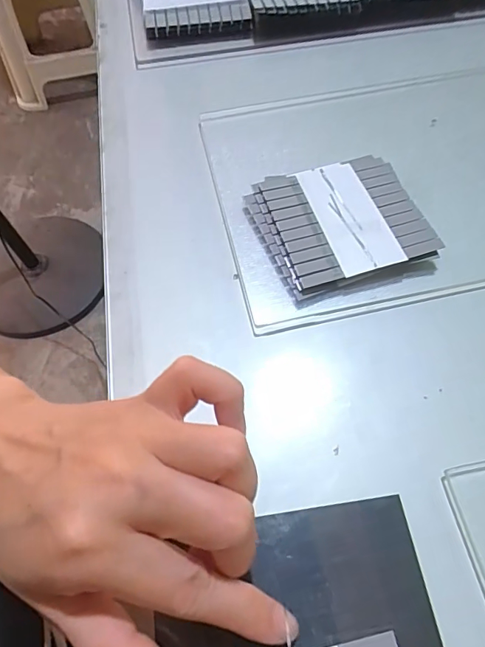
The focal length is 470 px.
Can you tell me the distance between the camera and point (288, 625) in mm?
173

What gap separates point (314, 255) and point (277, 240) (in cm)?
2.4

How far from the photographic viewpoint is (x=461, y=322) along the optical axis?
9.52 inches

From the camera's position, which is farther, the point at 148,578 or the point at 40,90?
the point at 40,90

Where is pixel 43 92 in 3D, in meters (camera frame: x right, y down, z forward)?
(-0.593, -0.688, 1.429)

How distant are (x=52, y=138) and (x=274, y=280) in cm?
138.6

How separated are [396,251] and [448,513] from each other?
0.421 feet

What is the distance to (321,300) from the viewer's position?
0.246 meters

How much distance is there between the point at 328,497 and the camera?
8.02 inches

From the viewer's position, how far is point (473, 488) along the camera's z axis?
0.659 ft

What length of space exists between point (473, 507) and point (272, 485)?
0.085m

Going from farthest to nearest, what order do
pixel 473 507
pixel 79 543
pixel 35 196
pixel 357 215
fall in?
pixel 35 196 → pixel 357 215 → pixel 473 507 → pixel 79 543

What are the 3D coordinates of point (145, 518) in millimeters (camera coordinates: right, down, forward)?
(-32, 64, 155)

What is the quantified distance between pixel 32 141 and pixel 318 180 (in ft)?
4.596

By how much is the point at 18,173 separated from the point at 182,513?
4.577 feet

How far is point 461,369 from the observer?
0.754ft

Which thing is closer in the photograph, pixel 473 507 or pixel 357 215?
pixel 473 507

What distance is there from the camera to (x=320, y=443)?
0.710ft

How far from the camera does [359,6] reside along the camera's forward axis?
0.349 meters

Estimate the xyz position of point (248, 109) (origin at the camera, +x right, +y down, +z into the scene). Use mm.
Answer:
(4, -145, 323)

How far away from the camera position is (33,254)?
3.713 ft

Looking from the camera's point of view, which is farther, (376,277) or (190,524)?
(376,277)

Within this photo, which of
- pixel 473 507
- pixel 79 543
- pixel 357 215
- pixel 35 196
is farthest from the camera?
pixel 35 196
